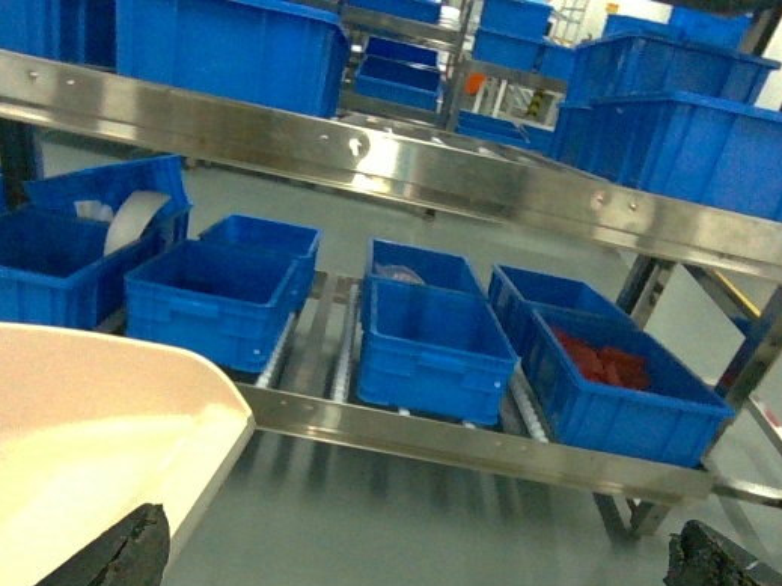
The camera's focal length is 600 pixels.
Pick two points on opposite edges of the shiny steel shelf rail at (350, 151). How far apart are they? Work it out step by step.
True size ~ 8.9 cm
Endpoints: (343, 188), (356, 127)
Size in pixels = sqrt((356 - 343)**2 + (188 - 127)**2) = 62 px
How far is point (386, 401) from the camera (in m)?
1.391
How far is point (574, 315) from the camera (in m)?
1.785
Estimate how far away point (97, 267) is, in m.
1.278
